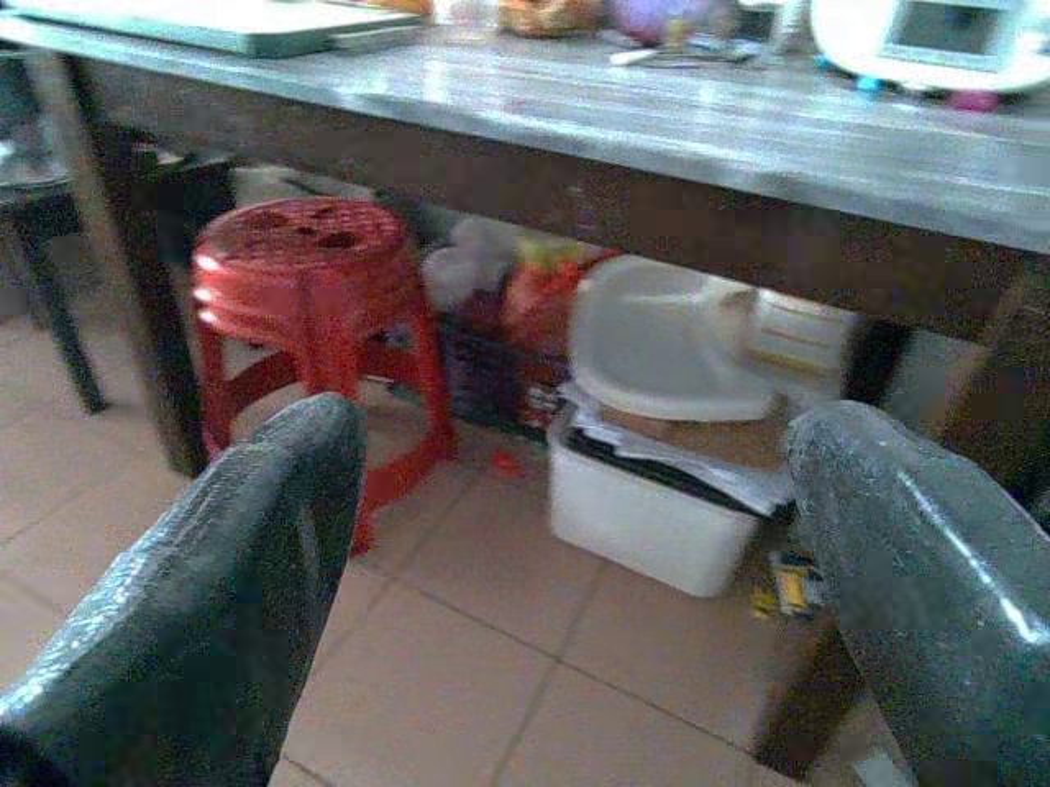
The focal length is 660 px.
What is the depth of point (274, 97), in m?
0.593
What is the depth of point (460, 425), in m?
1.270
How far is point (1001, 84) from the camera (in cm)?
64.2
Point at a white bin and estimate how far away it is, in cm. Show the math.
Pixel: (683, 540)
Endpoints: (551, 463), (734, 570)
Apparent span = sqrt((734 - 551)^2 + (570 - 463)^2) = 212 px
Physical span ≈ 30.0 cm
Distance from the camera = focal length * physical span / apparent span = 660 * 30.0 / 212 = 93.4 cm
